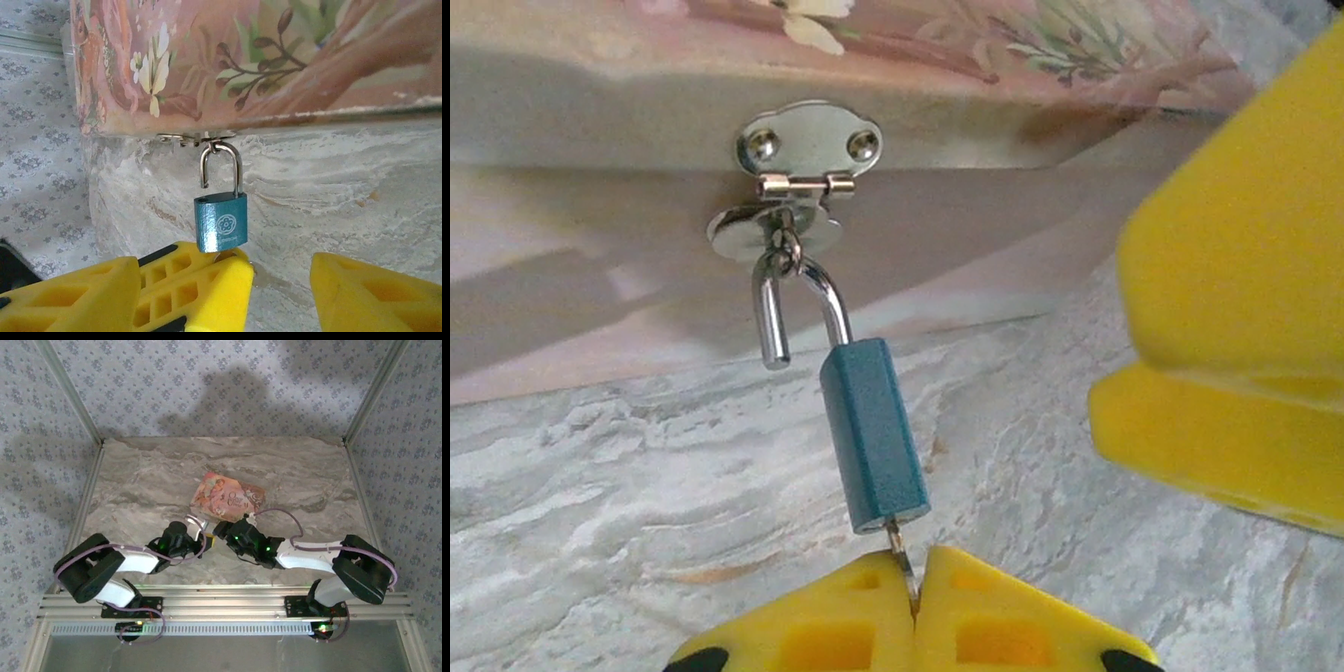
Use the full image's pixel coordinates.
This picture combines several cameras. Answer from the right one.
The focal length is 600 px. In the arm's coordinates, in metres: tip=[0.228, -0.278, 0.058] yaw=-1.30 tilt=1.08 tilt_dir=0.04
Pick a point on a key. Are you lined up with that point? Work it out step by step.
Key: pixel (900, 549)
Where the gripper would land if it went straight down: (913, 588)
Offset right in the picture ≈ -0.005 m
Offset up in the picture ≈ 0.004 m
Picture right, in the arm's axes = (cos(yaw), sin(yaw)) = (cos(-1.30), sin(-1.30)) = (0.267, -0.964)
Picture up, in the arm's axes = (-sin(yaw), cos(yaw)) = (0.964, 0.267)
Move = offset right × picture right + offset up × picture up = -0.005 × (0.267, -0.964) + 0.004 × (0.964, 0.267) = (0.003, 0.006) m
Goal = tip + move = (0.228, -0.278) + (0.003, 0.006) = (0.231, -0.272) m
Distance to move = √(0.003² + 0.006²) = 0.007 m
Lined up (within 0.02 m)? 0.007 < 0.02, so yes
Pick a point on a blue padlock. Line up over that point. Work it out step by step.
Blue padlock: pixel (875, 432)
Where the gripper would land if it went straight down: (913, 588)
Offset right in the picture ≈ -0.015 m
Offset up in the picture ≈ 0.014 m
Picture right, in the arm's axes = (cos(yaw), sin(yaw)) = (cos(-1.30), sin(-1.30)) = (0.267, -0.964)
Picture up, in the arm's axes = (-sin(yaw), cos(yaw)) = (0.964, 0.267)
Move = offset right × picture right + offset up × picture up = -0.015 × (0.267, -0.964) + 0.014 × (0.964, 0.267) = (0.009, 0.018) m
Goal = tip + move = (0.228, -0.278) + (0.009, 0.018) = (0.237, -0.260) m
Distance to move = √(0.009² + 0.018²) = 0.02012 m
Lined up before the move (within 0.02 m)? 0.02012 ≥ 0.02, so no
